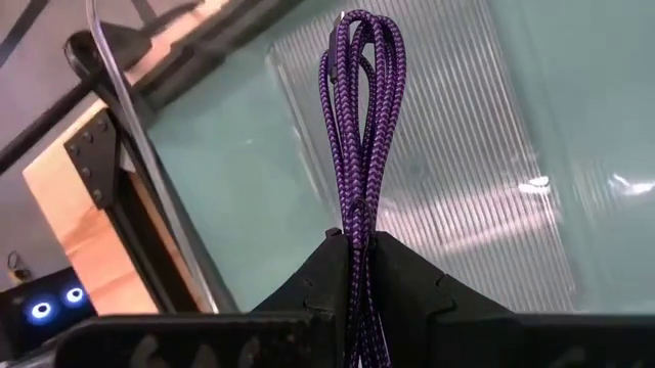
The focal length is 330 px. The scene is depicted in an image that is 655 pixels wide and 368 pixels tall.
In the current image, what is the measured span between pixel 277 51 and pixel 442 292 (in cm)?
18.8

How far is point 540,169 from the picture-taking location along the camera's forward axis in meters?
0.174

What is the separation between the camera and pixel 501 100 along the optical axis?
0.173 m

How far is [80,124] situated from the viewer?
26.7cm

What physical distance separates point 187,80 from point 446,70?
173mm

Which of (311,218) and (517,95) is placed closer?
(517,95)

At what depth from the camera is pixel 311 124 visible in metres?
0.212

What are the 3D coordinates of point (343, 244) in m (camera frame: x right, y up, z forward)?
(0.004, -0.016, 0.093)

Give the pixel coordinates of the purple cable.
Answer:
(360, 112)

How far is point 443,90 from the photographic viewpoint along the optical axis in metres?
0.182

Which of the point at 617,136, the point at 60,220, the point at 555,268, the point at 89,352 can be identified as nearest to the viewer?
the point at 89,352

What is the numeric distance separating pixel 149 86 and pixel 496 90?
22.6 cm

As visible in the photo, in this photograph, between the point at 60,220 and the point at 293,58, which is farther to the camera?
the point at 60,220

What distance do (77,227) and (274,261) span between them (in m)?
0.227

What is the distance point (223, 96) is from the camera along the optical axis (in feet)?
0.755

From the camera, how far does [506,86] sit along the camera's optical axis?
171 millimetres

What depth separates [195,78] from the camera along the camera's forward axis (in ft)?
0.762

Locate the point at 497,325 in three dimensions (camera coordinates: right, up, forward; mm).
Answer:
(21, -18, 41)
